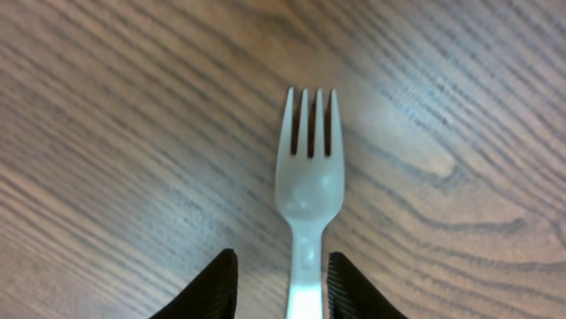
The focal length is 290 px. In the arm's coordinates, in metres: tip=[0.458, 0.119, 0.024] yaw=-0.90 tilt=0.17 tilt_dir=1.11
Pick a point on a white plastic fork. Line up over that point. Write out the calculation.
White plastic fork: pixel (309, 177)
Where the gripper would land: (287, 219)
Offset right in the image: about 0.009 m
Offset up in the image: about 0.020 m
Image right, in the arm's axes = (cos(yaw), sin(yaw)) = (cos(-0.90), sin(-0.90)) = (0.622, -0.783)
Image up, in the arm's axes = (-sin(yaw), cos(yaw)) = (0.783, 0.622)
Move = offset right * image right + offset up * image up = 0.009 * (0.622, -0.783) + 0.020 * (0.783, 0.622) = (0.021, 0.005) m
Goal = tip + move = (0.458, 0.119) + (0.021, 0.005) = (0.479, 0.124) m
Length of the move = sqrt(0.021^2 + 0.005^2) = 0.022 m
Lined up before moving (within 0.02 m)? 0.022 >= 0.02, so no
